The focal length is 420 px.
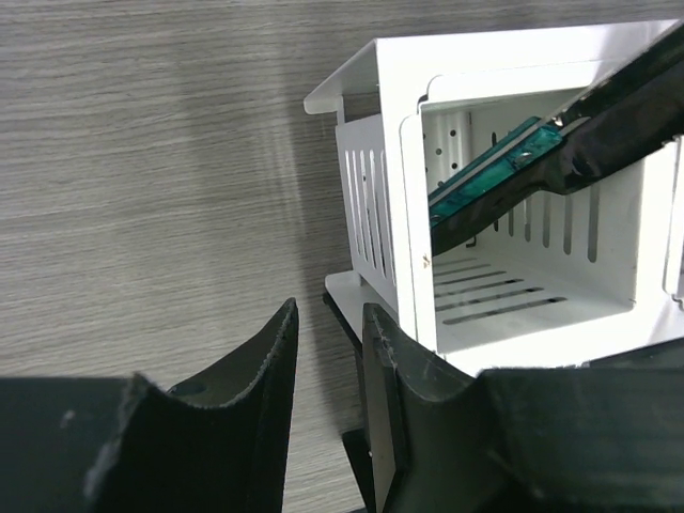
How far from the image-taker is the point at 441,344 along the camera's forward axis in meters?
0.137

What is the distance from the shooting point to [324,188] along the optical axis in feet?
0.782

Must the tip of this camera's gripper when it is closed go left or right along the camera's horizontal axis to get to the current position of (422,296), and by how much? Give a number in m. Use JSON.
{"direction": "right", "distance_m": 0.027}

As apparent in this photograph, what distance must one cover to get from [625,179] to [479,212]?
5.1 cm

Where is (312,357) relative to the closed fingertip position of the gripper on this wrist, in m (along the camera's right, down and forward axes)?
(-0.015, 0.043, 0.110)

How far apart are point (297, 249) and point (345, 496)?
7.02 inches

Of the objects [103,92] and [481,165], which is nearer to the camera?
[481,165]

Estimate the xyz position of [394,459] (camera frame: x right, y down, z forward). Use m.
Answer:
(0.009, 0.034, 0.072)

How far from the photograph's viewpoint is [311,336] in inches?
10.09

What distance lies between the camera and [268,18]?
212mm

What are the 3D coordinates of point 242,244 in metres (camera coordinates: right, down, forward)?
(-0.056, -0.008, 0.235)

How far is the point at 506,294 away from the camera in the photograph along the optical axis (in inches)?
6.76

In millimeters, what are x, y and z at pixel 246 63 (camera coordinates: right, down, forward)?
(-50, -100, 215)

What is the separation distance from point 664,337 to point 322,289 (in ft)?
0.539

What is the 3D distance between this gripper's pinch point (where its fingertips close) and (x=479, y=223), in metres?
0.072

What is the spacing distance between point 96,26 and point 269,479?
0.714ft

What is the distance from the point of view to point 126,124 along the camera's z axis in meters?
0.208

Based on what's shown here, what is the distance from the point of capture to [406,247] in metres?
0.119

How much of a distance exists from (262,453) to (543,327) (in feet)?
0.354

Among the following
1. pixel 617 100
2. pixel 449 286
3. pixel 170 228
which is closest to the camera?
pixel 617 100

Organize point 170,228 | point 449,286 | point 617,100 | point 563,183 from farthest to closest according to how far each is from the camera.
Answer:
point 170,228 → point 449,286 → point 563,183 → point 617,100

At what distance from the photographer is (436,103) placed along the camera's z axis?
0.366 ft

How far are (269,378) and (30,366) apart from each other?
211mm

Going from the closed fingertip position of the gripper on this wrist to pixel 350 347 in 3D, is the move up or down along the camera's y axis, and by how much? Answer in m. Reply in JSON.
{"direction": "down", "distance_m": 0.038}

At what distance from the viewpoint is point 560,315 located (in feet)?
0.480

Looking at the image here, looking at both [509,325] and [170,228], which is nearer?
[509,325]
